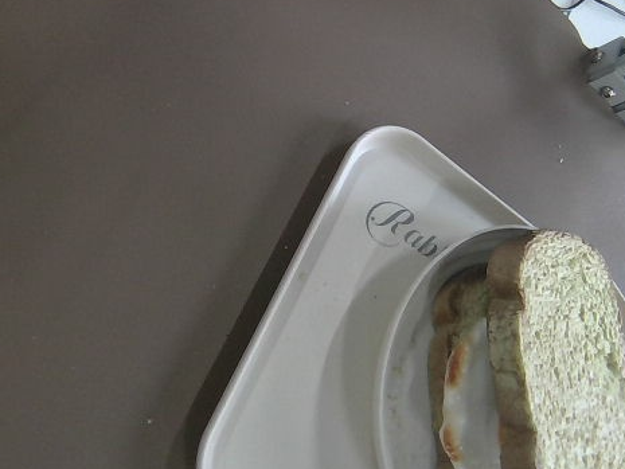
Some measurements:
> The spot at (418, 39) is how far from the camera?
14.4 in or so.
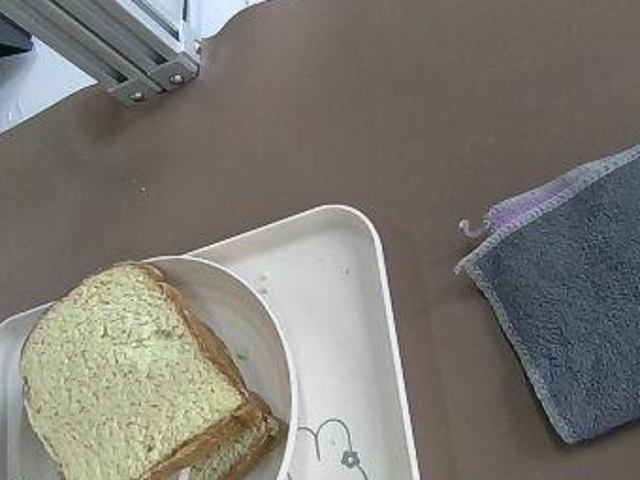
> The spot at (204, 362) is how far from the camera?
18.6 in or so.
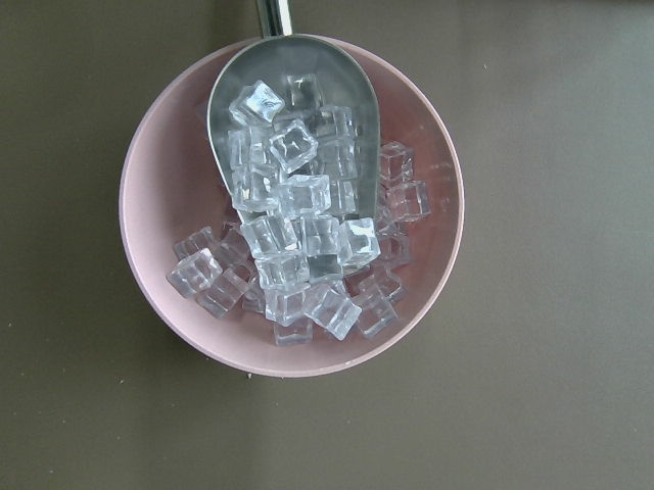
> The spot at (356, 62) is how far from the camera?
10.1 in or so.
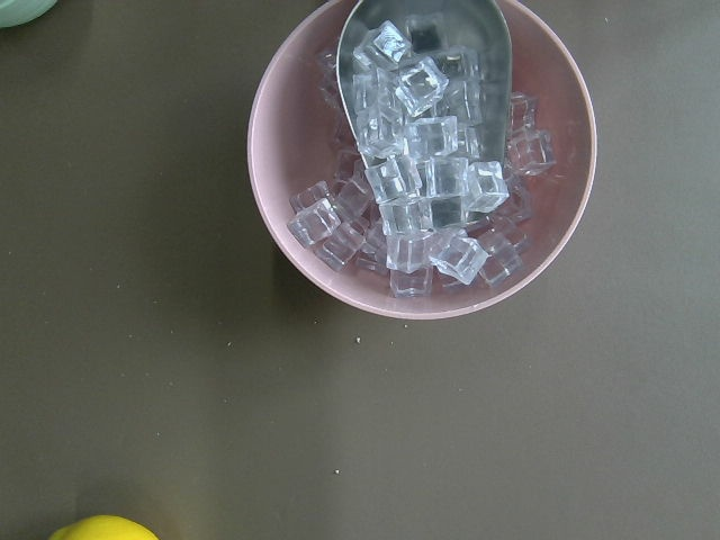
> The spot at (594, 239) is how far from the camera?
15.2 in or so.
